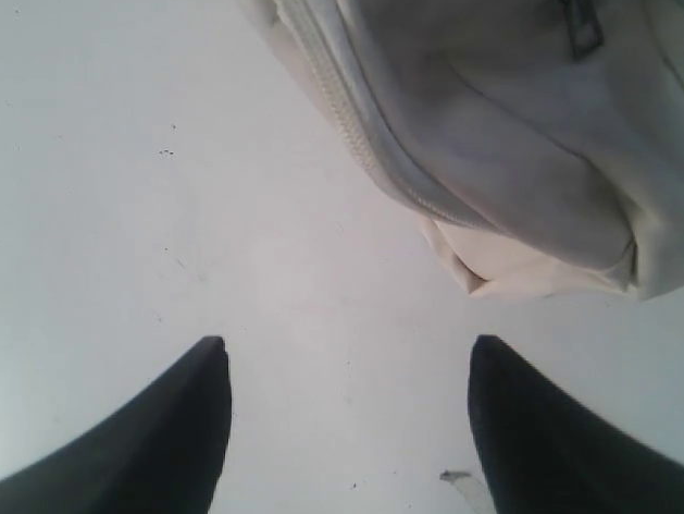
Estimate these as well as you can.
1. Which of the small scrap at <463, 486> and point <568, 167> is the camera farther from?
small scrap at <463, 486>
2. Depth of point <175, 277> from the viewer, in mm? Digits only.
330
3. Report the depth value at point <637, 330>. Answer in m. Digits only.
0.261
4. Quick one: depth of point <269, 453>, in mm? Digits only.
309
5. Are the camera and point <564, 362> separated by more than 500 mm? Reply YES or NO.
NO
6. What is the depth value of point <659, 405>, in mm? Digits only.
257
